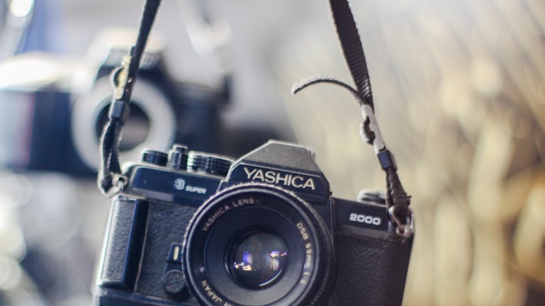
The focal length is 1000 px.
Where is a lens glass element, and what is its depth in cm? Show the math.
Location: (257, 259)
Edge pixels: (230, 275), (285, 243)
Apparent size = √((285 − 230)² + (275 − 243)²) = 64 px
Actual size ≈ 2.7 cm
Distance = focal length × actual size / apparent size = 1000 × 2.7 / 64 = 42.2 cm
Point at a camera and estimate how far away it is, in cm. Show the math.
Location: (254, 251)
Edge pixels: (109, 219), (402, 282)
Apparent size = √((402 − 109)² + (282 − 219)²) = 300 px
Actual size ≈ 13.0 cm
Distance = focal length × actual size / apparent size = 1000 × 13.0 / 300 = 43.3 cm
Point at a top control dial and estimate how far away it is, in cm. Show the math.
Location: (208, 163)
Edge pixels: (188, 161), (229, 166)
Apparent size = √((229 − 188)² + (166 − 161)²) = 41 px
Actual size ≈ 1.9 cm
Distance = focal length × actual size / apparent size = 1000 × 1.9 / 41 = 46.3 cm
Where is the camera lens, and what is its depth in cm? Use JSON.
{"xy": [258, 258], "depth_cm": 42.6}
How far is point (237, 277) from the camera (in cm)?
42.7
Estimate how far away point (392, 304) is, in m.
0.436
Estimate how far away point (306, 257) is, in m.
0.411
